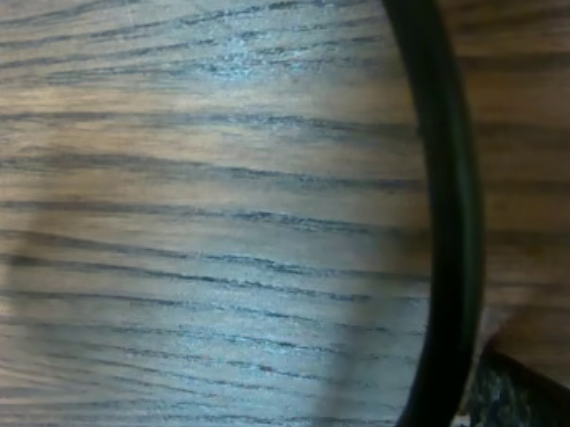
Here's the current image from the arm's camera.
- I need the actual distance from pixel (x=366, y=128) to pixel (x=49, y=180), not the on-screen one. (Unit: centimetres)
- 5.9 cm
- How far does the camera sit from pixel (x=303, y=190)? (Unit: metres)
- 0.092 m
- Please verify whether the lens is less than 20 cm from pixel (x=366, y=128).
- yes
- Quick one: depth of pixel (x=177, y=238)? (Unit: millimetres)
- 99 mm
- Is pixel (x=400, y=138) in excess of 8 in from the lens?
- no
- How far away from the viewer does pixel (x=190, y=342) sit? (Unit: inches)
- 4.3 in
